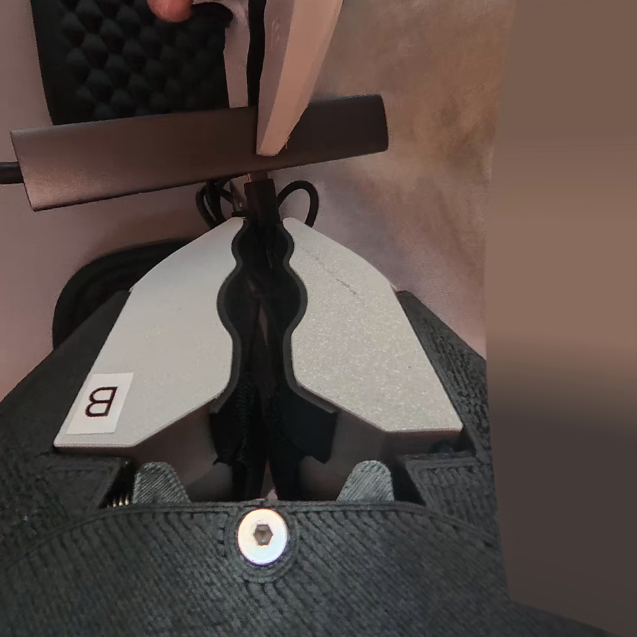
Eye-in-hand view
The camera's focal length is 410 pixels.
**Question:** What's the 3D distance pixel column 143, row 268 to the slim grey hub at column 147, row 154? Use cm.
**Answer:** About 14.2 centimetres.

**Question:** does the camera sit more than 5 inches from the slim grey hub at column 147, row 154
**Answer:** Nope.

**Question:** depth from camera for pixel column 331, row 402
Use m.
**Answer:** About 0.073 metres.

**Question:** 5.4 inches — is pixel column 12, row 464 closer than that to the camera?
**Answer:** Yep.

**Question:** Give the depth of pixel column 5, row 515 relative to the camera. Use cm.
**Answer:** About 5.5 centimetres.

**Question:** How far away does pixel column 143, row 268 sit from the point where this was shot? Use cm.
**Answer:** About 23.5 centimetres.

